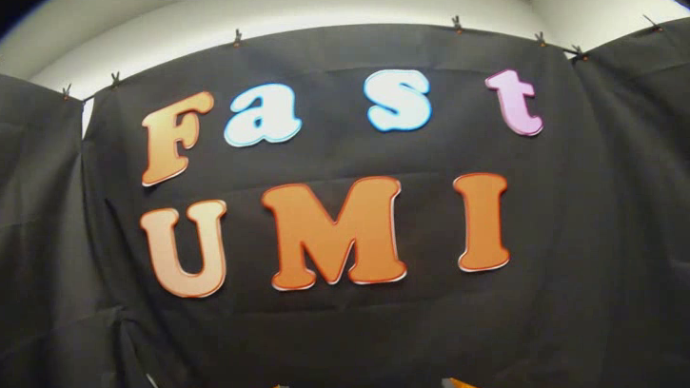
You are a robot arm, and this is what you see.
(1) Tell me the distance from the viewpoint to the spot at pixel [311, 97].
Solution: In this image, the depth of the spot at pixel [311, 97] is roughly 89.2 centimetres.
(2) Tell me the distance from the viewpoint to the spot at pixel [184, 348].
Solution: In this image, the depth of the spot at pixel [184, 348] is roughly 76.3 centimetres.
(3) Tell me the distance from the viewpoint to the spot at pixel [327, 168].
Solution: In this image, the depth of the spot at pixel [327, 168] is roughly 84.5 centimetres.
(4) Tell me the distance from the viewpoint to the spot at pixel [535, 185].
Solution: In this image, the depth of the spot at pixel [535, 185] is roughly 85.4 centimetres.
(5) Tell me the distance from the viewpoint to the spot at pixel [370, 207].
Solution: In this image, the depth of the spot at pixel [370, 207] is roughly 82.3 centimetres.
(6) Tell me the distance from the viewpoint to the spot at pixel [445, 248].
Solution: In this image, the depth of the spot at pixel [445, 248] is roughly 80.7 centimetres.
